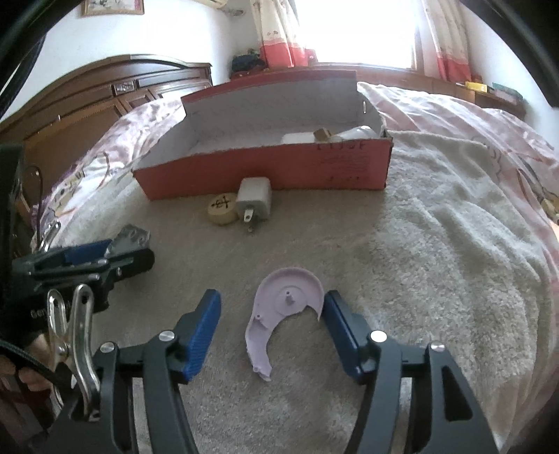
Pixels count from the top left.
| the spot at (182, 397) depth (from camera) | 0.095m |
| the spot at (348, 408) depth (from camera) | 0.079m |
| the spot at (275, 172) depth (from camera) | 0.182m |
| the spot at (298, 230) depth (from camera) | 0.163m |
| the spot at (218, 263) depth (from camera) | 0.158m |
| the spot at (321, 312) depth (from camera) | 0.118m |
